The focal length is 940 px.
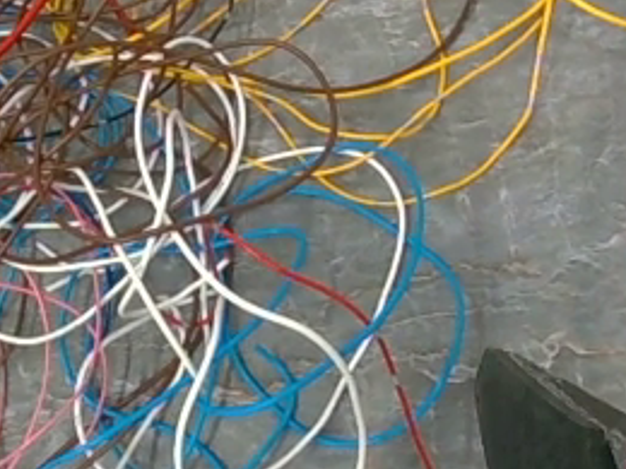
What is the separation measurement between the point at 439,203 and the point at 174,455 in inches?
4.40

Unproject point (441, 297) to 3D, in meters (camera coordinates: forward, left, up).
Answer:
(0.286, -0.038, -0.019)

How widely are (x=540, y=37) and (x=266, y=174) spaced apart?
98 mm

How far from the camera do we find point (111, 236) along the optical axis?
11.96 inches

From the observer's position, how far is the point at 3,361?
0.995 feet

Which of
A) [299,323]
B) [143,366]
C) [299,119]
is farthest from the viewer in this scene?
[299,119]

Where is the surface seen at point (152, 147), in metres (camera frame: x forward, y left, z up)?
(0.306, 0.053, 0.028)

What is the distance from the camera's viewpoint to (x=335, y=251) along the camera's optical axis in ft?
0.97

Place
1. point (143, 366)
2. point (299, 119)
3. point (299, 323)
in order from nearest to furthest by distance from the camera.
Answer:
point (299, 323), point (143, 366), point (299, 119)

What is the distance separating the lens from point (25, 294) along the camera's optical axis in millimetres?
309

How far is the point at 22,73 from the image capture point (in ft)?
1.08

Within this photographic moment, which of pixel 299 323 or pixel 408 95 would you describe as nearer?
pixel 299 323

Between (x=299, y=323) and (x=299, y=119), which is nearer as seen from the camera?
(x=299, y=323)

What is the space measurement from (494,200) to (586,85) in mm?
47

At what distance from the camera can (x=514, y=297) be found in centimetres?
28.2

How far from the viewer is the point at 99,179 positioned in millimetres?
317

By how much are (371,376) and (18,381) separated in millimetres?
115

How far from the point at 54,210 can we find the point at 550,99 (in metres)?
0.17

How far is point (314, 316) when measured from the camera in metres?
0.29

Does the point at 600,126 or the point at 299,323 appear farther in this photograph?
the point at 600,126

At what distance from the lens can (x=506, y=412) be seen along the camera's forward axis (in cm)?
13.9

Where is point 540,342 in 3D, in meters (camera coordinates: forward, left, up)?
(0.276, -0.065, -0.031)

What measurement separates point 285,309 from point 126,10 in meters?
0.13
